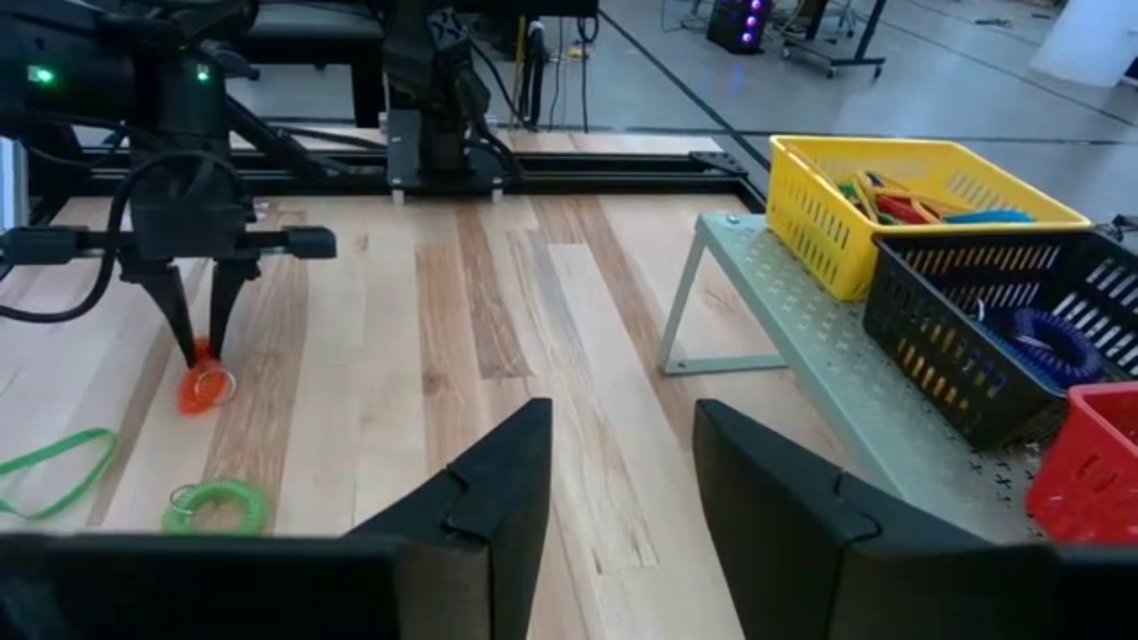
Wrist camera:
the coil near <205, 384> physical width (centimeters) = 3
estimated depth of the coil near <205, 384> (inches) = 16
